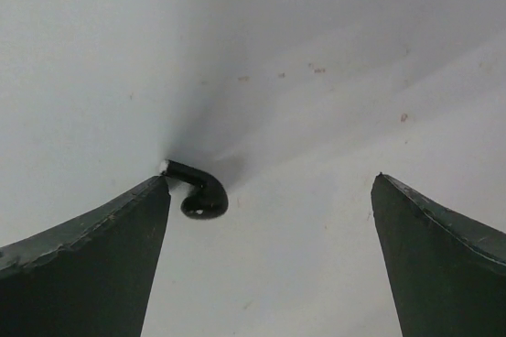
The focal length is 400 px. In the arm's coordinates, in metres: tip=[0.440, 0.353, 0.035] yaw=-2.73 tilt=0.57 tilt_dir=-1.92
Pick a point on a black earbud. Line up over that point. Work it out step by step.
Black earbud: pixel (206, 202)
Spot straight below the gripper: (252, 160)
Error right in the picture ≈ -0.021 m
Error up in the picture ≈ -0.014 m
Picture right, in the arm's axes = (cos(yaw), sin(yaw)) = (cos(-2.73), sin(-2.73)) = (-0.916, -0.400)
Picture up, in the arm's axes = (-sin(yaw), cos(yaw)) = (0.400, -0.916)
Move = error right · picture right + error up · picture up = -0.021 · (-0.916, -0.400) + (-0.014) · (0.400, -0.916) = (0.014, 0.021) m
Goal = tip + move = (0.440, 0.353) + (0.014, 0.021) = (0.454, 0.374) m
Length of the move = √(0.014² + 0.021²) = 0.025 m
Lined up before the move (within 0.02 m)? 0.025 ≥ 0.02, so no
